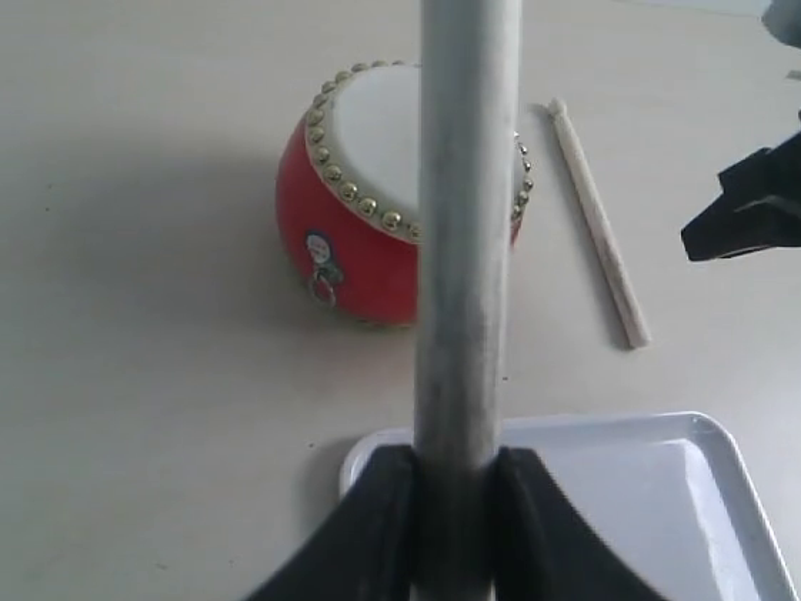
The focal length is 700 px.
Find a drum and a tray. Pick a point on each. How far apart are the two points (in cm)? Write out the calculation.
Drum: pixel (347, 184), depth: about 33.4 cm
Tray: pixel (658, 481), depth: about 43.2 cm
Gap across the image: about 24.1 cm
Depth gap = 43.2 - 33.4 = 9.8 cm
Total distance = sqrt(gap across the image^2 + depth gap^2) = sqrt(24.1^2 + 9.8^2) = 26.0 cm
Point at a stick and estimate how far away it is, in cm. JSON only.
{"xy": [588, 196], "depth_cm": 54.1}
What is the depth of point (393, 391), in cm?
40.2
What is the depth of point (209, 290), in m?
0.39
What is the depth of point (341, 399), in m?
0.39
